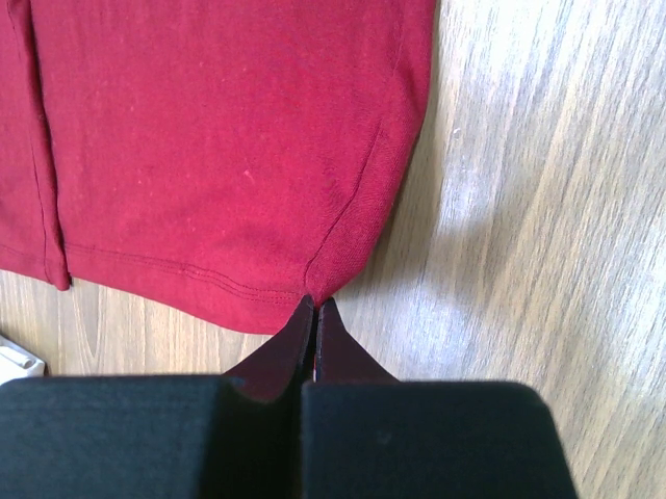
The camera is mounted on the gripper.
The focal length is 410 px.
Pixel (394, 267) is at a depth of 19.2 cm.
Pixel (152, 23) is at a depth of 23.2 cm.
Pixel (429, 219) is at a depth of 17.9 cm.
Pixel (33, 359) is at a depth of 38.1 cm.
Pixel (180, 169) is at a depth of 24.2 cm.
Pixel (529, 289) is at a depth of 16.5 cm.
